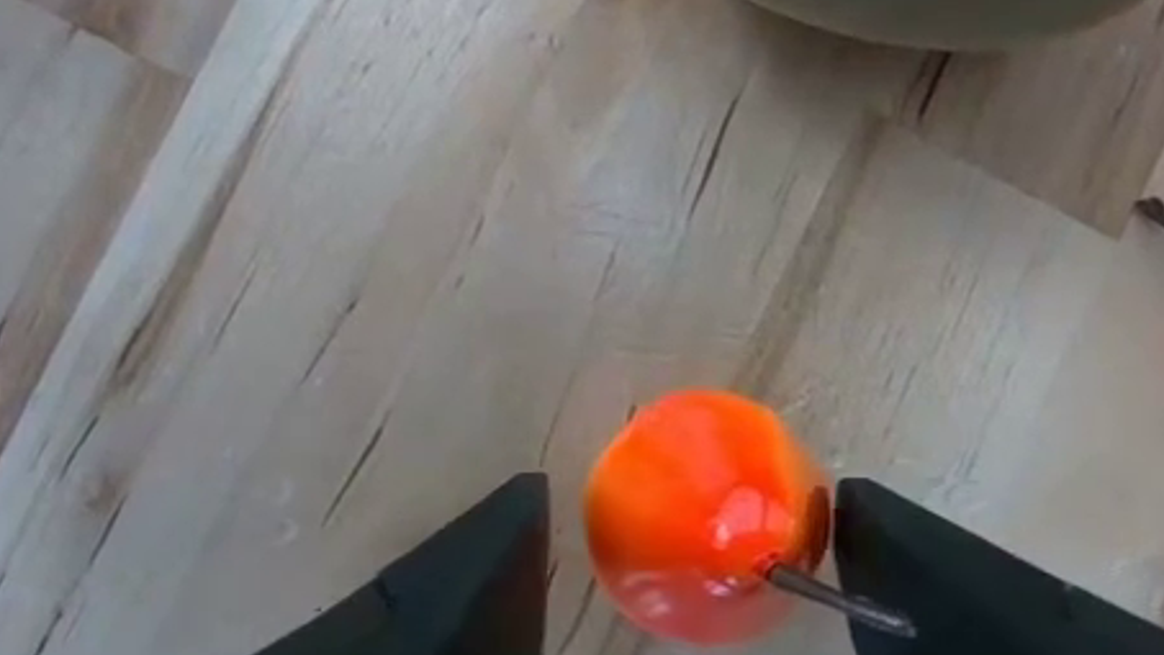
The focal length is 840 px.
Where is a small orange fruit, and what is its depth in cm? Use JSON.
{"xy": [707, 494], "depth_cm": 9.4}
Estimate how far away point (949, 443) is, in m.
0.124
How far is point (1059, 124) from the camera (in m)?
0.124
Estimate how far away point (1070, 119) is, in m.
0.124
